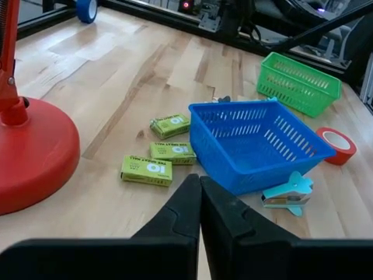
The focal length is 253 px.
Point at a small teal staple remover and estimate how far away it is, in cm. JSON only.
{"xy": [288, 193], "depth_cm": 31.0}
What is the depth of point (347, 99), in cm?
67.1
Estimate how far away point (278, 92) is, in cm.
54.0
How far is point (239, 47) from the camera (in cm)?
75.6
